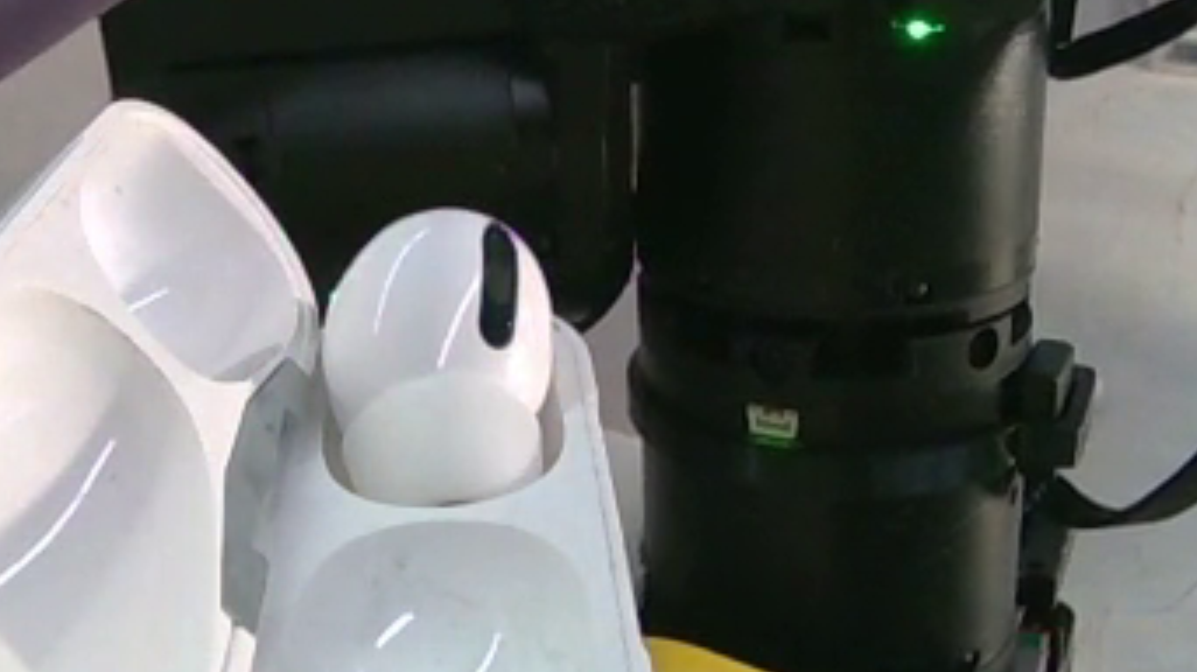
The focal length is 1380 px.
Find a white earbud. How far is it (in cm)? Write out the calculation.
Location: (442, 323)
Endpoints: (323, 358), (551, 358)
Span in pixels = 551 - 323 = 228 px
Real span ≈ 1.4 cm
Depth = focal length · real span / span in pixels = 1380 · 1.4 / 228 = 8.5 cm
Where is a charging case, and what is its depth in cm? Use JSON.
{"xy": [78, 586], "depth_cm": 6.0}
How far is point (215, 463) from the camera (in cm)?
7.1
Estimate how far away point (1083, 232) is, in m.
0.45
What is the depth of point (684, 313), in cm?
19.0
